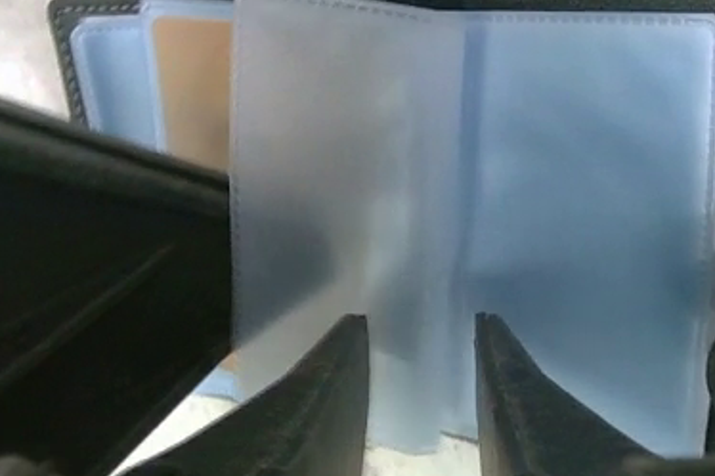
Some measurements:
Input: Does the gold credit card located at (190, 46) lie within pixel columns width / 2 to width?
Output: no
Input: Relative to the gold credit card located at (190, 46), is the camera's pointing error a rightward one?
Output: yes
